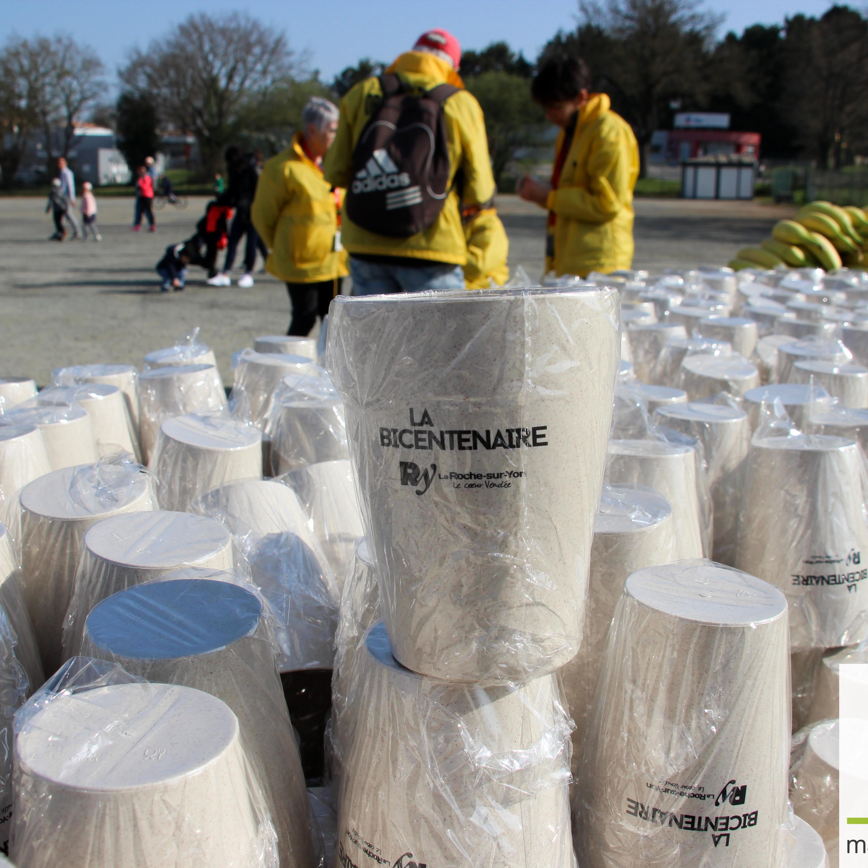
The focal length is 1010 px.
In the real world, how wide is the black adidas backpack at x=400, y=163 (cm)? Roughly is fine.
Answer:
Roughly 32 cm
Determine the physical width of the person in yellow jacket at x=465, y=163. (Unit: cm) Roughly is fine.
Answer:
Roughly 57 cm
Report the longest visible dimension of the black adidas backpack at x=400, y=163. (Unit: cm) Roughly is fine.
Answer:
Roughly 46 cm
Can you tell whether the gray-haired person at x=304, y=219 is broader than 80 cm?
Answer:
No
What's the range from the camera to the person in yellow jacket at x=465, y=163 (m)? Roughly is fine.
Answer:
Roughly 3.38 m
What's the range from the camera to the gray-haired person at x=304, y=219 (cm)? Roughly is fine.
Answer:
Roughly 445 cm
